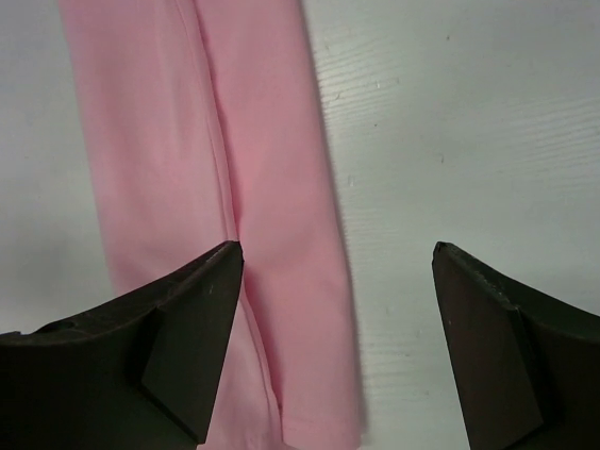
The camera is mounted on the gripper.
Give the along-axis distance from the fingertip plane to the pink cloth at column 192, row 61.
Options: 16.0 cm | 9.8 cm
16.0 cm
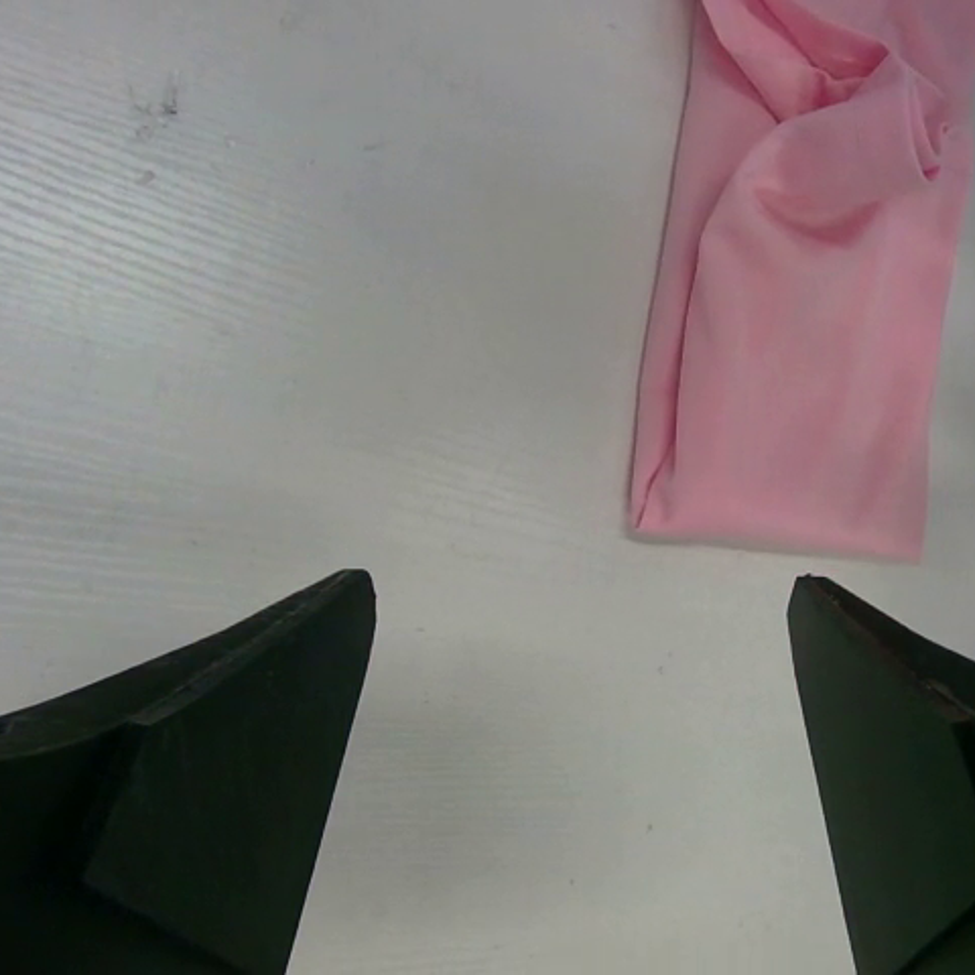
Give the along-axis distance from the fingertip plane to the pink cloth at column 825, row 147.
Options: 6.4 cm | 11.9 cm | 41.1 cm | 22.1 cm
22.1 cm
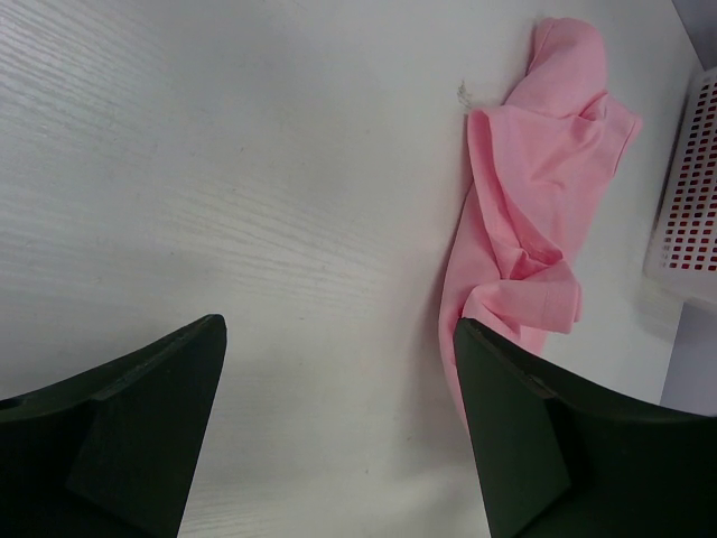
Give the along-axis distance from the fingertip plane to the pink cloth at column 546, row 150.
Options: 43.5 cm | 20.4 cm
20.4 cm
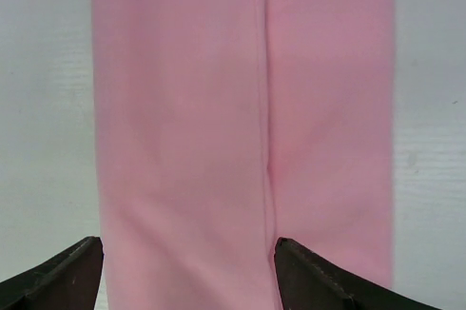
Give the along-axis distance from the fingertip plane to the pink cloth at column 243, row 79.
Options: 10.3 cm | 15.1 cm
10.3 cm
